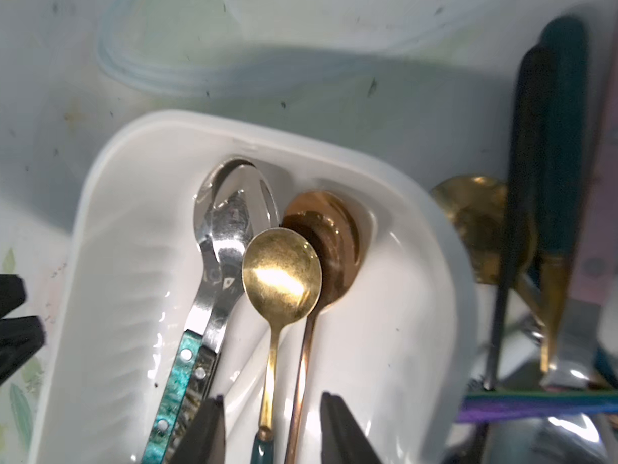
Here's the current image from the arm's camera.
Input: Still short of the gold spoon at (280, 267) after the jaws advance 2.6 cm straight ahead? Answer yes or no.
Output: Yes.
